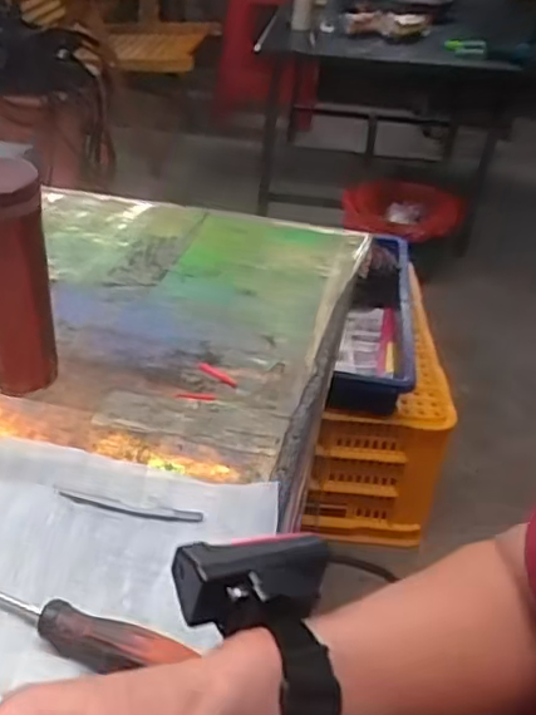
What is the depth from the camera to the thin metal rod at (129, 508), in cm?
51.3
